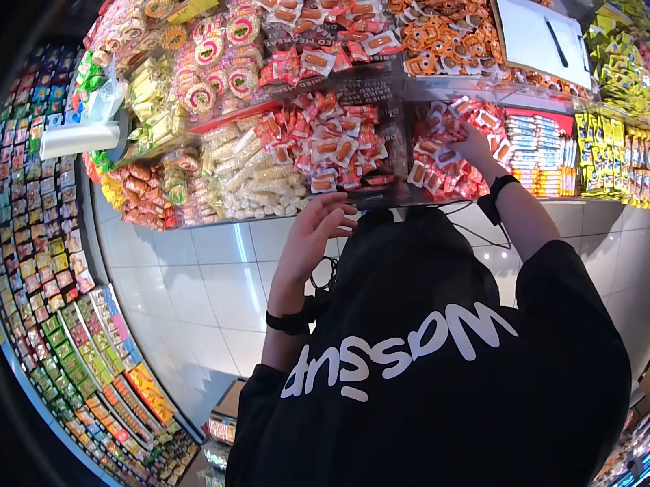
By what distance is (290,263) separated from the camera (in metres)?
0.33

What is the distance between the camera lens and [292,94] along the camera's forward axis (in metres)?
0.48

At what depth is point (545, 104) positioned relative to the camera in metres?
0.43

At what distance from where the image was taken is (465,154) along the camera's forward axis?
1.538ft

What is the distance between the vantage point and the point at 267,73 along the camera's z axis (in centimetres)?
43.9

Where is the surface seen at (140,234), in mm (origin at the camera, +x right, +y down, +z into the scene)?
(-1792, -83, 1931)

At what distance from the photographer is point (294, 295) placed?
0.35 m

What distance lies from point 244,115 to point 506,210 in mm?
641

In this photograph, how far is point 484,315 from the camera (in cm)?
21.3

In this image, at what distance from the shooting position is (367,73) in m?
0.44

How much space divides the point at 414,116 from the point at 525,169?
1.215 feet

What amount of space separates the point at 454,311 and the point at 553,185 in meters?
0.69

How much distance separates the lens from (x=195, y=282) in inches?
77.79

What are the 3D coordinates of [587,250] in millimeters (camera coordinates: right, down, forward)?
(2083, 61, 1159)

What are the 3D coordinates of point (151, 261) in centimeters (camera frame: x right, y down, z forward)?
(-171.6, 17.4, 202.3)

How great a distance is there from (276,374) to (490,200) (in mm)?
505
